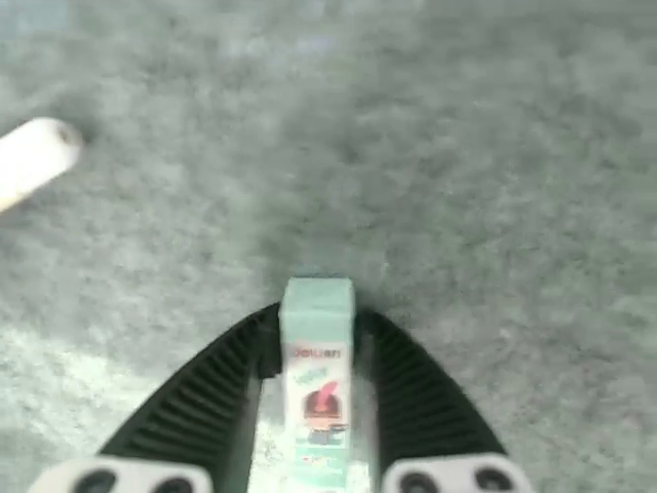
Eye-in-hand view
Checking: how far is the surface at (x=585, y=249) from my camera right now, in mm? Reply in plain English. From the lens, the surface at (x=585, y=249) is about 109 mm away.
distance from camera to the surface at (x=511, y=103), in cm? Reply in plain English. Along the camera's viewing axis, the surface at (x=511, y=103) is 9.4 cm out.
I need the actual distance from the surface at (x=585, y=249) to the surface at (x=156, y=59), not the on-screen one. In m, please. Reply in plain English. The actual distance between the surface at (x=585, y=249) and the surface at (x=156, y=59) is close to 0.102 m.
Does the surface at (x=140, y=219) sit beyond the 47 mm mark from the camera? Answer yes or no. Yes.
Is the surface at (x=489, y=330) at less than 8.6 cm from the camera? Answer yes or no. No.
